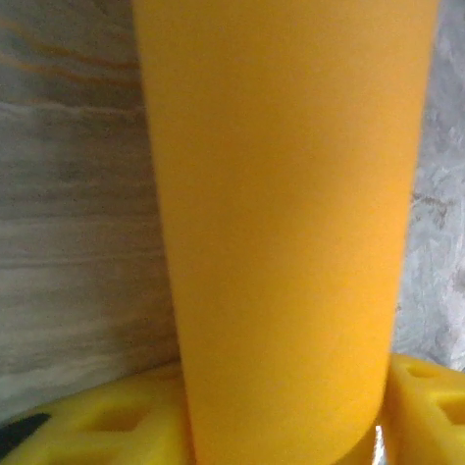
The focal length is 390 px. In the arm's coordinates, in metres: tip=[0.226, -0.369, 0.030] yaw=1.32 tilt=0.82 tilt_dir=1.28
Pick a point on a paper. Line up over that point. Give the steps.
Paper: at (282, 220)
Going straight down, the gripper lands at: (291, 374)
Gap right in the image ~ -0.018 m
Gap up in the image ~ 0.052 m
Image right, in the arm's axes = (cos(yaw), sin(yaw)) = (cos(1.32), sin(1.32)) = (0.248, 0.969)
Image up, in the arm's axes = (-sin(yaw), cos(yaw)) = (-0.969, 0.248)
Move = gap right * image right + gap up * image up = -0.018 * (0.248, 0.969) + 0.052 * (-0.969, 0.248) = (-0.055, -0.005) m
New position = tip + move = (0.226, -0.369) + (-0.055, -0.005) = (0.171, -0.374) m
Length of the move = sqrt((-0.055)**2 + (-0.005)**2) = 0.055 m
Lined up before the move (within 0.02 m)? 0.055 >= 0.02, so no
